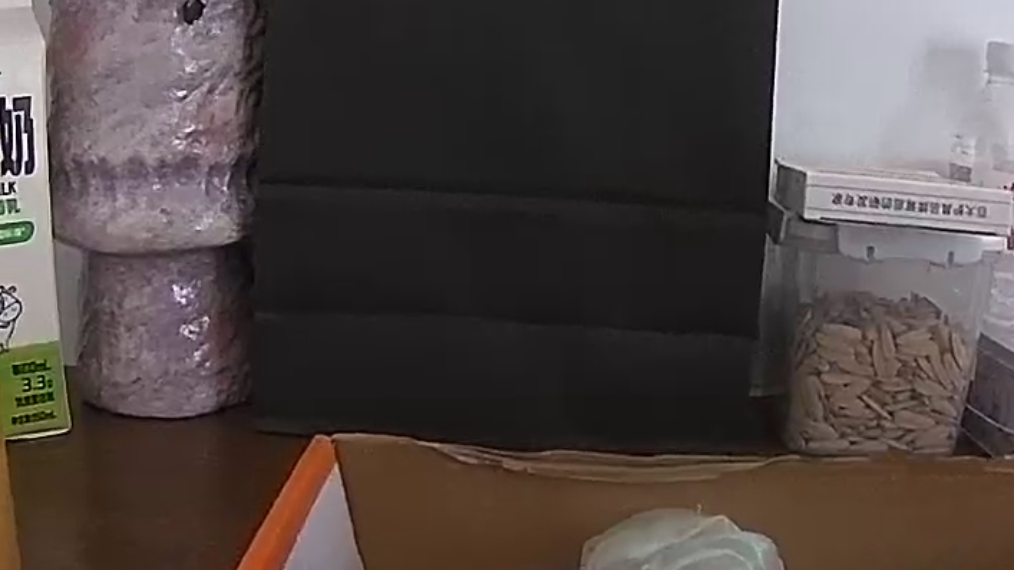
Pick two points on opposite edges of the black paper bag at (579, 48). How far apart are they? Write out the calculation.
Physical size ≈ 25.1 cm
Edges: (267, 34), (774, 58)
Size in the image = √((774 − 267)² + (58 − 34)²) = 508 px
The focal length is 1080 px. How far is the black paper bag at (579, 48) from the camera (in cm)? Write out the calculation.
Distance = focal length × physical size ÷ size in the image = 1080 × 25.1 ÷ 508 = 53.4 cm
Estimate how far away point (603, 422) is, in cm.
54.6
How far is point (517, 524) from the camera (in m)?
0.35
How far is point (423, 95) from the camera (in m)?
0.52
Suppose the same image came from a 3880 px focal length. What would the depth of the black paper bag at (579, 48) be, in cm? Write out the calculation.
Distance = focal length × physical size ÷ size in the image = 3880 × 25.1 ÷ 508 = 191.7 cm
